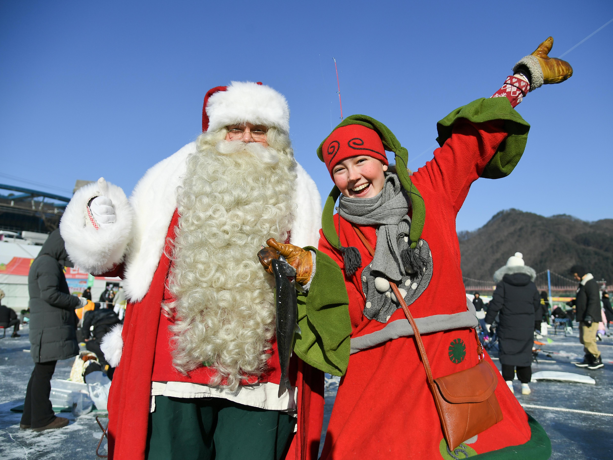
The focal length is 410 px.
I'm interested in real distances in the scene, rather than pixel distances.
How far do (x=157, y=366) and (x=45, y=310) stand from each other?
2.88 meters

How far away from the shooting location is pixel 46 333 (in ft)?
12.6

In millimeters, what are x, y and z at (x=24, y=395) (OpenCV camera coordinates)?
(-3263, 1917, 4870)

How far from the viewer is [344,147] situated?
1.72 metres

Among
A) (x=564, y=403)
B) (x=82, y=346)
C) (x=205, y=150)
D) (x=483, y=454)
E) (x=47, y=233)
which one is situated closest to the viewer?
(x=483, y=454)

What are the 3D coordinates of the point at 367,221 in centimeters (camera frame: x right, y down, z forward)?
(25, -3, 170)

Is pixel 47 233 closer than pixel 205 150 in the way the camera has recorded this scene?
No

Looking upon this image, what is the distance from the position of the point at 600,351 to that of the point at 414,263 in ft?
33.9

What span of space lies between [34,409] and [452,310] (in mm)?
3740

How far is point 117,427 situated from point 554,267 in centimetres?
8156

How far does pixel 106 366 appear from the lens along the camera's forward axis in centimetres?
513

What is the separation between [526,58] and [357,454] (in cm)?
169

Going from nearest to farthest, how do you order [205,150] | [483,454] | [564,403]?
[483,454] → [205,150] → [564,403]

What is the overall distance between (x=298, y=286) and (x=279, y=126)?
935mm

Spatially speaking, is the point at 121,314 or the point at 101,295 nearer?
the point at 121,314

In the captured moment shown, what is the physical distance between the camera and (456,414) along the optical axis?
53.7 inches

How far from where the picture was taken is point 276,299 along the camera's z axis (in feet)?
5.14

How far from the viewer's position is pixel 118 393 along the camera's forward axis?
5.78ft

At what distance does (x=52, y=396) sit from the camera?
14.6ft

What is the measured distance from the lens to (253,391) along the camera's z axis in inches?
69.3

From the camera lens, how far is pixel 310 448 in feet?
5.87

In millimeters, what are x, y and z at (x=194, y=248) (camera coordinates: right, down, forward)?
(-483, 78, 1797)
